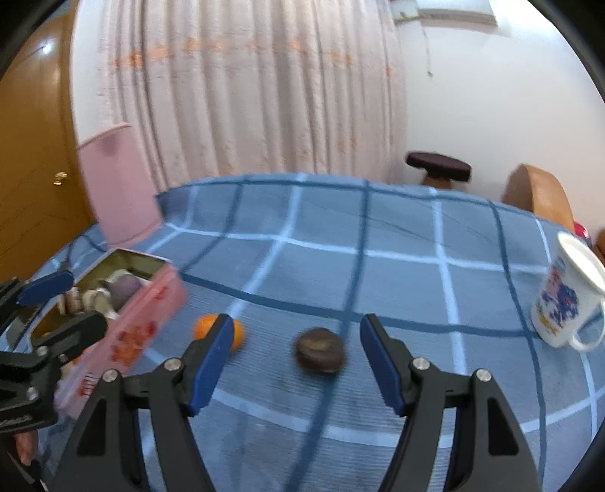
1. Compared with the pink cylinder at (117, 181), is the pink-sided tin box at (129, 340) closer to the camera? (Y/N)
Y
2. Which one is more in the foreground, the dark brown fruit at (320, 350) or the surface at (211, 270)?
dark brown fruit at (320, 350)
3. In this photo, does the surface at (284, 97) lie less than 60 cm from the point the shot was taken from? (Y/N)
N
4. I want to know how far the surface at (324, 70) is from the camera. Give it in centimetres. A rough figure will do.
115
